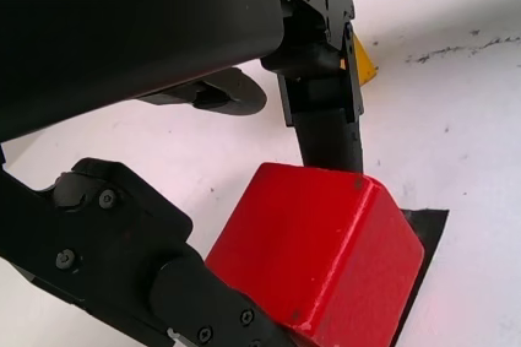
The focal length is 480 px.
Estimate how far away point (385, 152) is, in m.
0.23
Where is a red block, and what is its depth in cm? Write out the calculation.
Position in the image: (332, 292)
Edge pixels: (287, 326), (372, 179)
Span in the image = √((372 − 287)² + (326 − 179)²) = 170 px
Real span ≈ 4.8 cm
Distance = focal length × real span / span in the image = 480 × 4.8 / 170 = 13.6 cm
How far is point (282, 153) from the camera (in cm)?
26.9
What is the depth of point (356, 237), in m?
0.13
